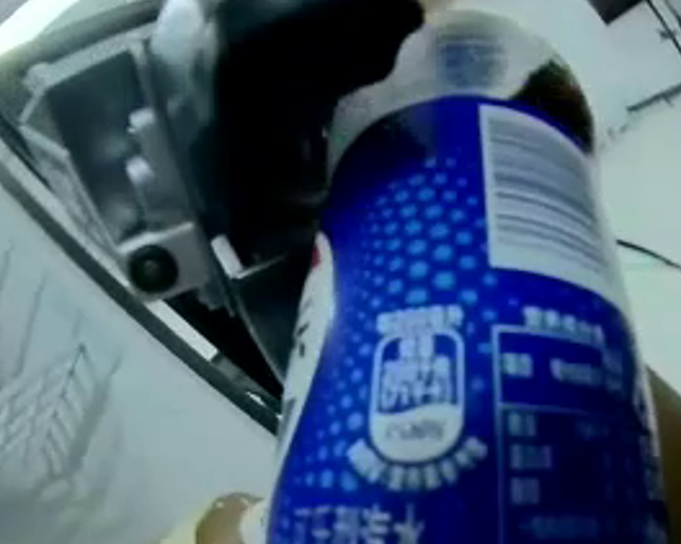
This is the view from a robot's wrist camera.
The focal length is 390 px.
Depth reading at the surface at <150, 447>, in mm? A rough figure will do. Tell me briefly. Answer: It's roughly 305 mm from the lens.
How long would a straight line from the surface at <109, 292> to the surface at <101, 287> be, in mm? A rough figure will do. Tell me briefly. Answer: Straight line: 7 mm.
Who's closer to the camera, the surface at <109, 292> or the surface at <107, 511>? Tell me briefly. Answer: The surface at <109, 292> is in front.
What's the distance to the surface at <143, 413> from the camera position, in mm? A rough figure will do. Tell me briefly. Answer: 298 mm from the camera.
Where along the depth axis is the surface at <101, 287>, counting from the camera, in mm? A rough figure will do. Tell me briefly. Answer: 284 mm or so.
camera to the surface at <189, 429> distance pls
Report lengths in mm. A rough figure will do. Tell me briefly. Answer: Around 295 mm.
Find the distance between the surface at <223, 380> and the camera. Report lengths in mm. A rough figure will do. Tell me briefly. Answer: It's roughly 297 mm from the lens.
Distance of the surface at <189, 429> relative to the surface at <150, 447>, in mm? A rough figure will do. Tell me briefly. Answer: It comes to 47 mm.
